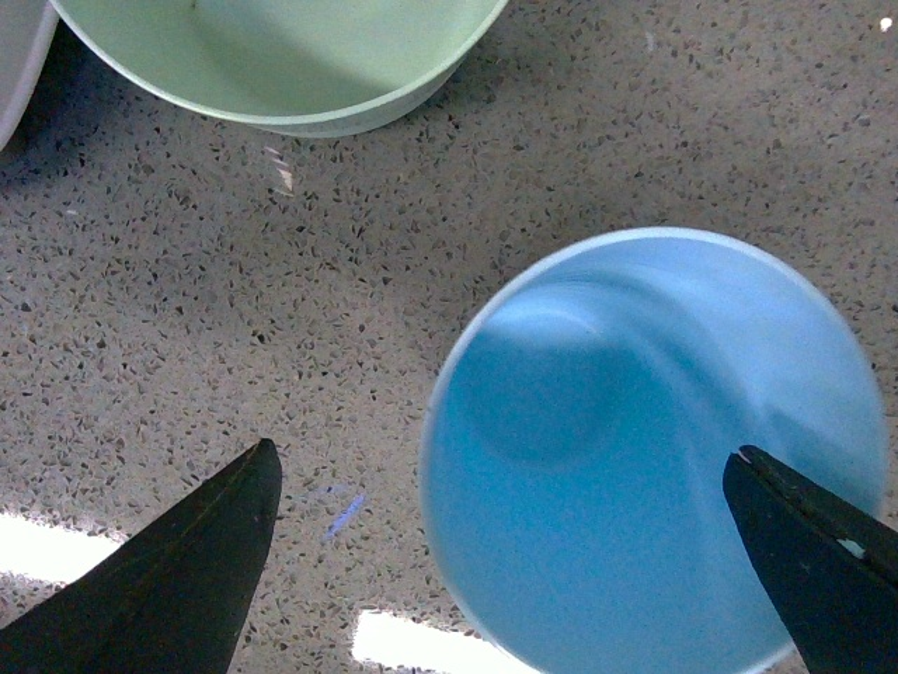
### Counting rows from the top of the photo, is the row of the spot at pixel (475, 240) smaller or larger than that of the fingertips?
Smaller.

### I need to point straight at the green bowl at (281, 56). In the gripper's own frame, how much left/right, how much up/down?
Left 5.9 centimetres, then up 6.1 centimetres.

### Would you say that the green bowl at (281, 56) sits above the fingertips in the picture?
Yes.

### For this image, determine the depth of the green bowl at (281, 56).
16.7 centimetres.

